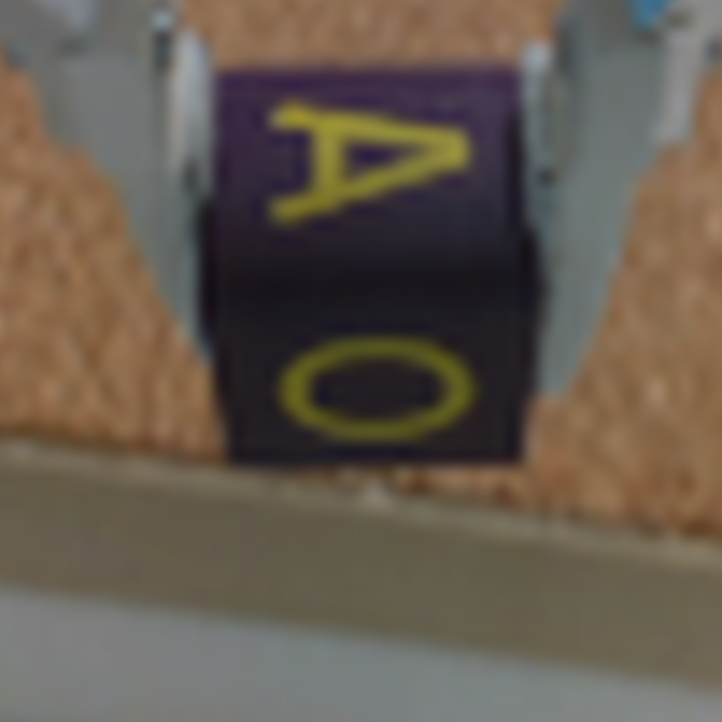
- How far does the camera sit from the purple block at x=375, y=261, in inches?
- 7.1 inches
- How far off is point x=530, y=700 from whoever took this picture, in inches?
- 10.8 inches
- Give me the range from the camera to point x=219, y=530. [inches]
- 9.4 inches
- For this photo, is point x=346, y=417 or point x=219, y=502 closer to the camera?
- point x=346, y=417
